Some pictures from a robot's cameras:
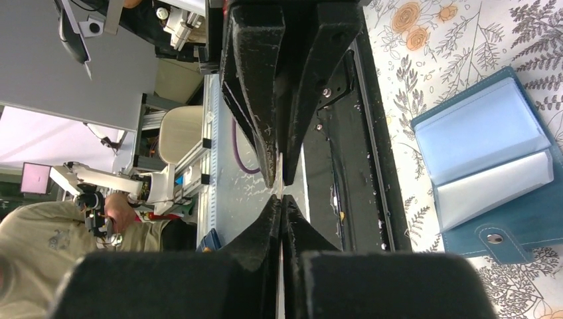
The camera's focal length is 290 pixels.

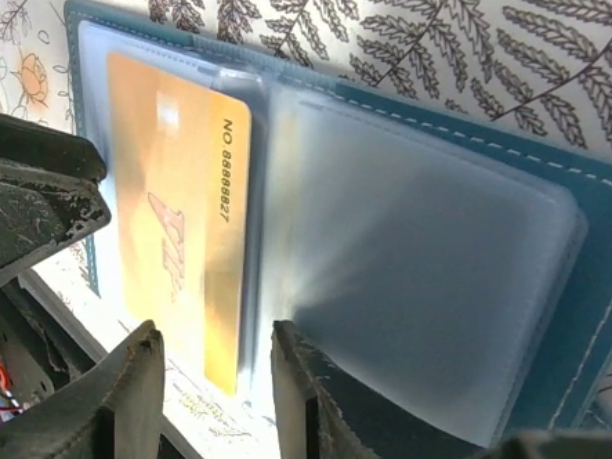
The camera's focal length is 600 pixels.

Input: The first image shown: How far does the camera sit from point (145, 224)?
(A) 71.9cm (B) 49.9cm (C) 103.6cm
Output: (C)
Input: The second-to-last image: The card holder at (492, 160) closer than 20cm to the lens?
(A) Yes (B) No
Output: (B)
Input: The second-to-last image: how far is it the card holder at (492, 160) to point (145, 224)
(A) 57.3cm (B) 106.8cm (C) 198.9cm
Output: (B)
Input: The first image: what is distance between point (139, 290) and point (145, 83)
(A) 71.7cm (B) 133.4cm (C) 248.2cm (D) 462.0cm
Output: (C)
